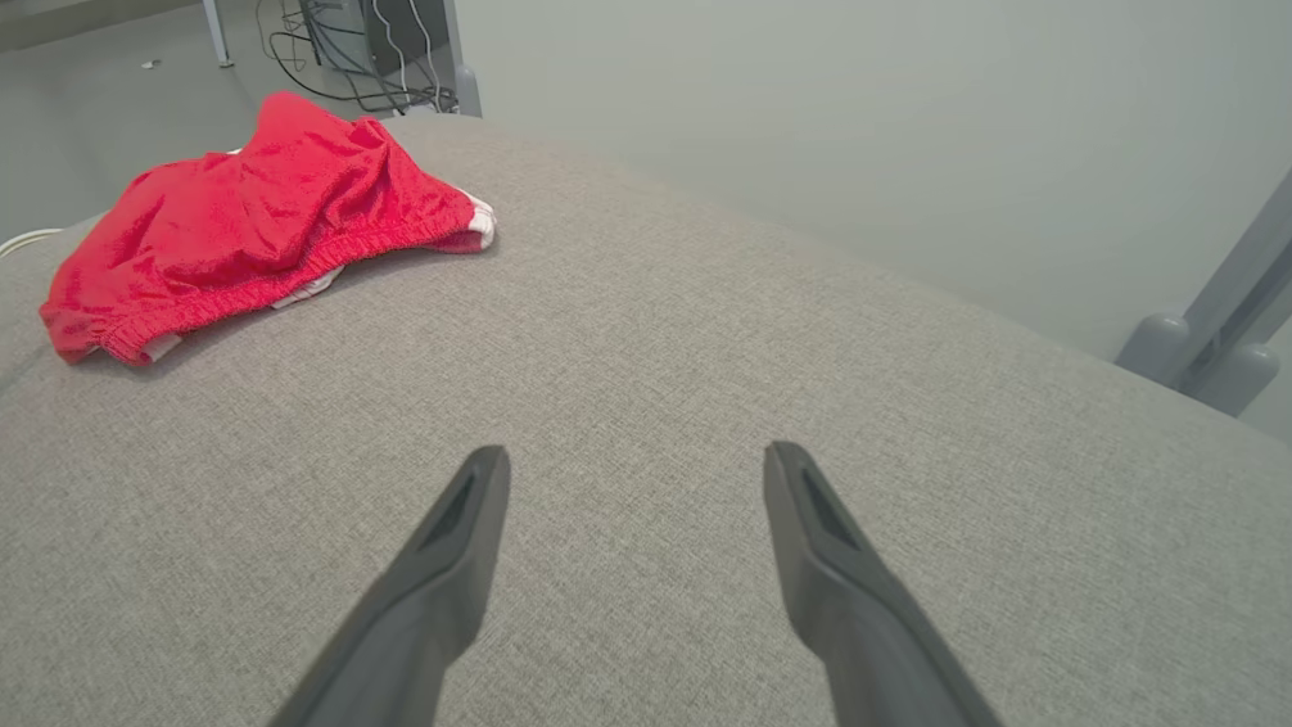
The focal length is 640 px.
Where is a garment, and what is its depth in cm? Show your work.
Pixel: (258, 221)
Opposite edges: (52, 281), (414, 160)
Span in pixels = √((414 - 52)² + (281 - 160)²) = 382 px
Actual span ≈ 19.3 cm
Depth = focal length · actual span / span in pixels = 640 · 19.3 / 382 = 32.3 cm
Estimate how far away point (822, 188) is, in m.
0.71
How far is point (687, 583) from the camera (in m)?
0.21
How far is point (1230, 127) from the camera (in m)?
0.47
